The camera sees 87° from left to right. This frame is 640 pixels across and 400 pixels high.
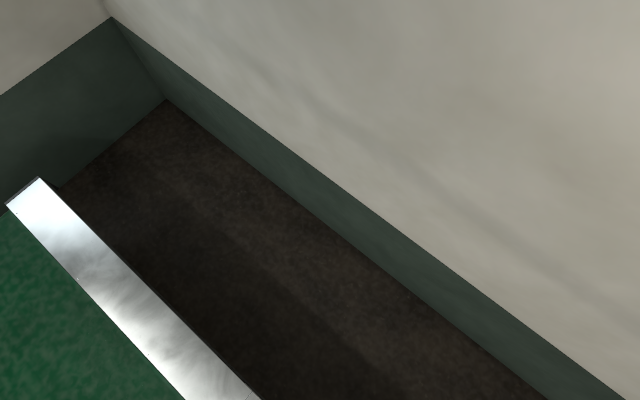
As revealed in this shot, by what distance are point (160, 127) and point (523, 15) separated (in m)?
3.117

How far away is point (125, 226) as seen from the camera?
9.126 feet

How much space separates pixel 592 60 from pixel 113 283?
2.170 metres

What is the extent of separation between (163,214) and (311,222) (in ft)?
4.024

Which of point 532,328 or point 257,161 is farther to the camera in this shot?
point 257,161

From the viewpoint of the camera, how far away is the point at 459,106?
2.898 ft

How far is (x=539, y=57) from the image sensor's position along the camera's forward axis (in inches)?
25.82

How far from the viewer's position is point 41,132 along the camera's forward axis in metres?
2.503

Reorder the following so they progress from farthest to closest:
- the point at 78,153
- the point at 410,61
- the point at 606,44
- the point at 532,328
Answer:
the point at 78,153, the point at 532,328, the point at 410,61, the point at 606,44

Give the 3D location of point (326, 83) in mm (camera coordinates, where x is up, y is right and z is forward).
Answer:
(417, 23, 1218)

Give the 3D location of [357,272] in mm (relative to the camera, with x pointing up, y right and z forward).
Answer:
(-560, 290, 2630)

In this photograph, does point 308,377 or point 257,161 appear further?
point 257,161

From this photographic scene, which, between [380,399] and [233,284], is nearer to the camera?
[380,399]

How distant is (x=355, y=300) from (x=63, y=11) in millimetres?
2741

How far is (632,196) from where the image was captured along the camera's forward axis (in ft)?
2.449

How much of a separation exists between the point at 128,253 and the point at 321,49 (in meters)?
2.395

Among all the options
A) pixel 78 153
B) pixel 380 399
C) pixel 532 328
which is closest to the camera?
pixel 532 328

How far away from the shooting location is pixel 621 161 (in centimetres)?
70.3

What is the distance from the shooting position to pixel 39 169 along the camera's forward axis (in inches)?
104.95

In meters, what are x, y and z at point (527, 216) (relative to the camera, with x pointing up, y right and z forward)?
(-0.050, 0.628, 1.032)

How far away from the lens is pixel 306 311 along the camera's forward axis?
2.531m

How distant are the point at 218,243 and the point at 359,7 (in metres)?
2.237

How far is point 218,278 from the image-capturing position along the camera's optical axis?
2.624m
